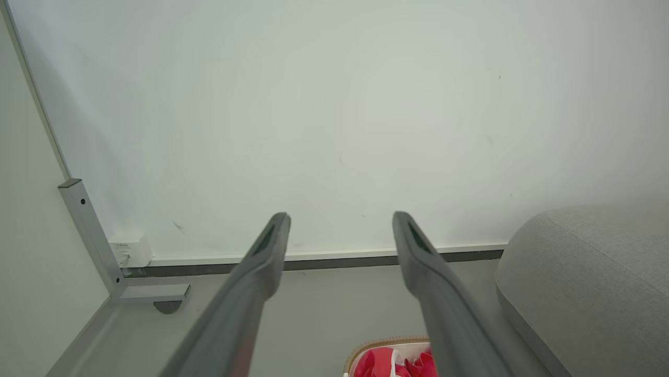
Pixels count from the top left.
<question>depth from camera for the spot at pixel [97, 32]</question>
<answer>51.3 centimeters, roughly.</answer>
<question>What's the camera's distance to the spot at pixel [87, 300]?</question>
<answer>Approximately 54.6 centimeters.</answer>
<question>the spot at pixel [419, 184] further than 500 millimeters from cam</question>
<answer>yes</answer>
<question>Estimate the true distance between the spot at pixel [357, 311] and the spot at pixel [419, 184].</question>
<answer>Close to 40.5 centimeters.</answer>
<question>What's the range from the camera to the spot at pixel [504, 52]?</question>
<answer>Its depth is about 61.4 centimeters.</answer>
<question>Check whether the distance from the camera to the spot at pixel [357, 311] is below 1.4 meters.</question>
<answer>yes</answer>
